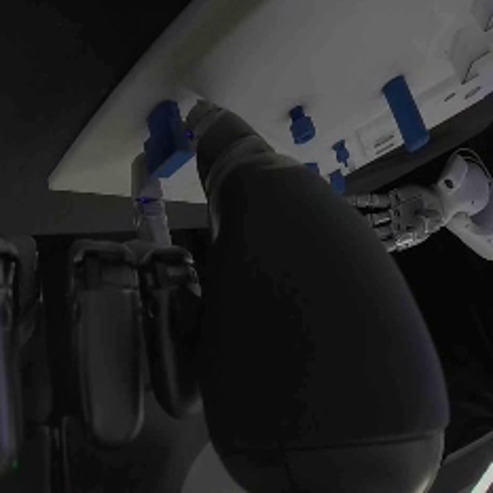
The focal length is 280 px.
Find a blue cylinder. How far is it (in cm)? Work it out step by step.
Location: (398, 96)
Edges: (391, 81), (420, 147)
Span in the image = sqrt((420 - 391)**2 + (147 - 81)**2) = 72 px
Actual span ~ 3.7 cm
Distance from the camera = focal length * actual span / span in the image = 280 * 3.7 / 72 = 14.4 cm
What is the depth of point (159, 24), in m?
0.10
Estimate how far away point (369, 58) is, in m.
0.12
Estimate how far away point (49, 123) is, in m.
0.12
